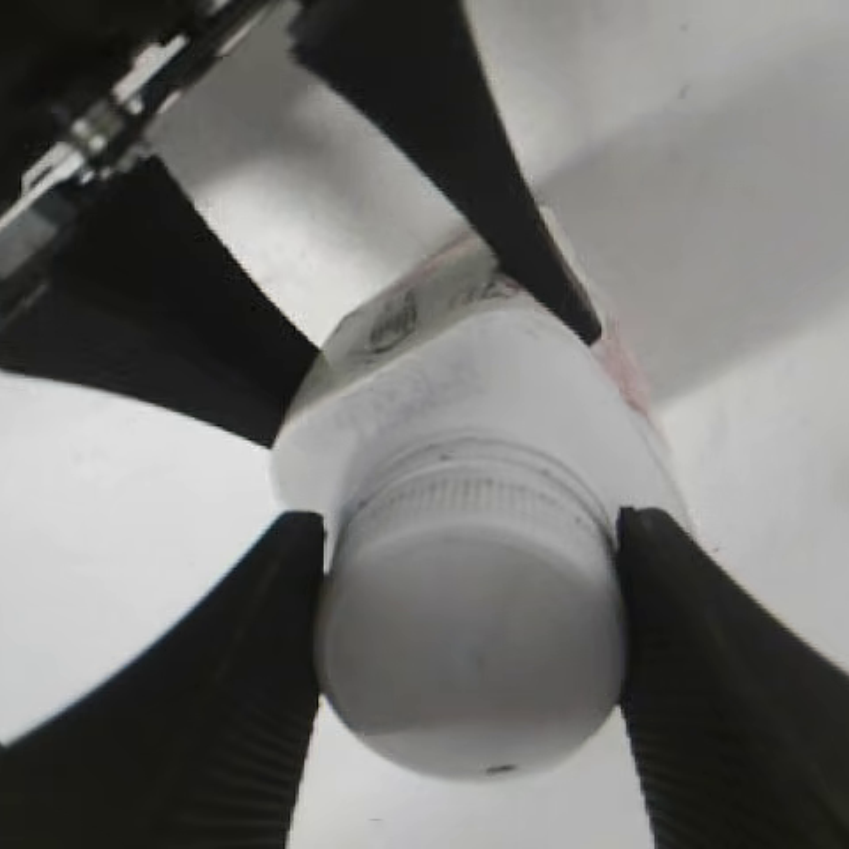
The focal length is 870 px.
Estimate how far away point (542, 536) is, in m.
0.101
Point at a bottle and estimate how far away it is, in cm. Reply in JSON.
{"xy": [471, 450], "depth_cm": 11.3}
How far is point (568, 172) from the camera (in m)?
0.209
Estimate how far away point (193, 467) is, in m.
0.239
